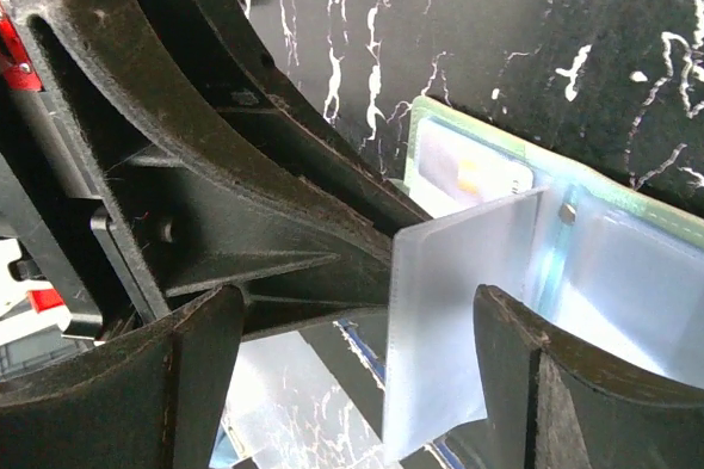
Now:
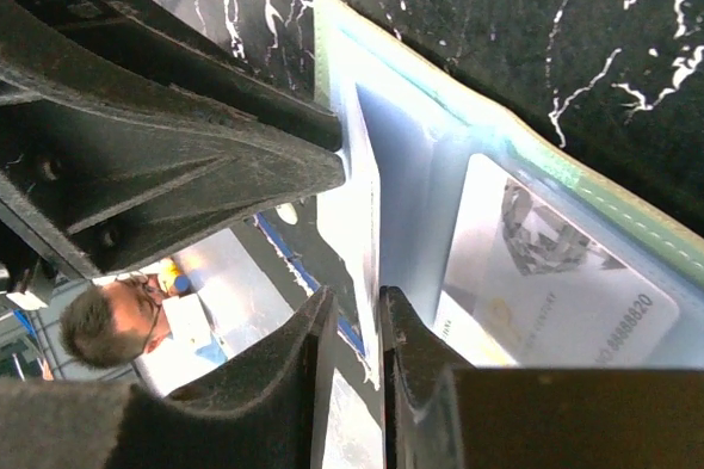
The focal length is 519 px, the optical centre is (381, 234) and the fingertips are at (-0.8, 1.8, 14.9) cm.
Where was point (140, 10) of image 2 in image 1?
[292, 105]
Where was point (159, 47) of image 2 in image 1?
[298, 140]
